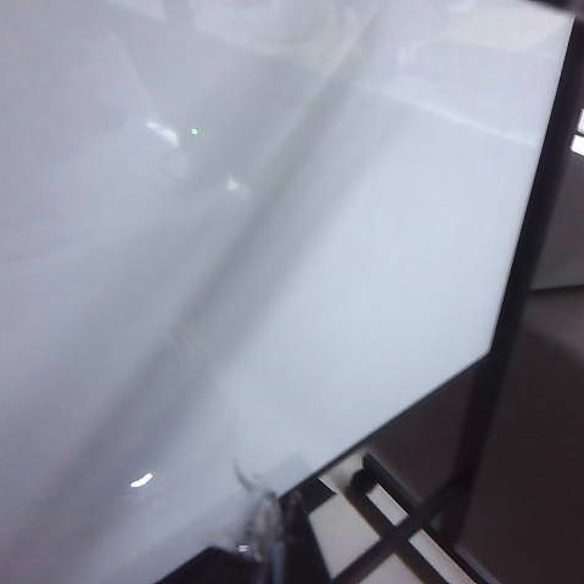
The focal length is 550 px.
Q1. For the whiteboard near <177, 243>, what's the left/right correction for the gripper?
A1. Left by 9.5 cm

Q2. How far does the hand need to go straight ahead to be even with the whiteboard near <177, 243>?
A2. 26.7 cm

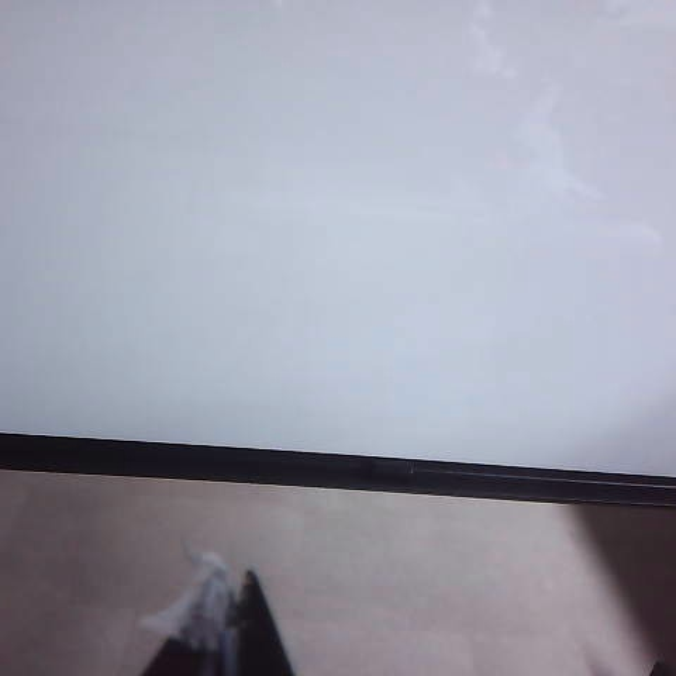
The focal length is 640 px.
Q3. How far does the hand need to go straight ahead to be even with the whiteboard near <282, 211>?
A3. 35.2 cm

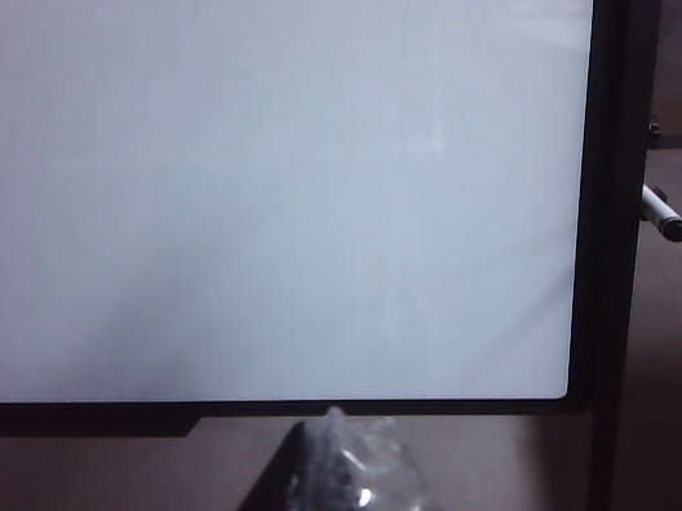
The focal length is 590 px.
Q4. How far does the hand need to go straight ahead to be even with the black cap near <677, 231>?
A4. 25.1 cm

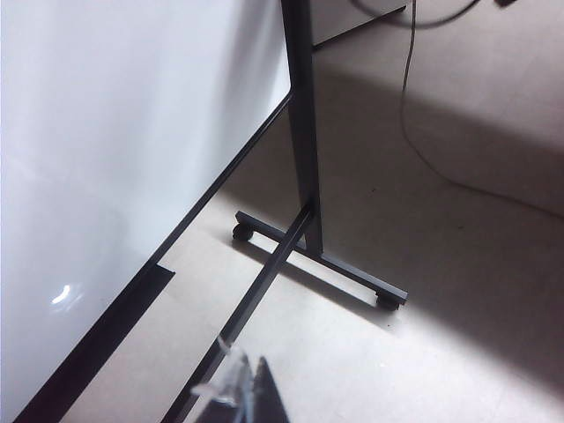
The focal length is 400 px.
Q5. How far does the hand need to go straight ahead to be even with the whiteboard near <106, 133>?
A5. 25.4 cm

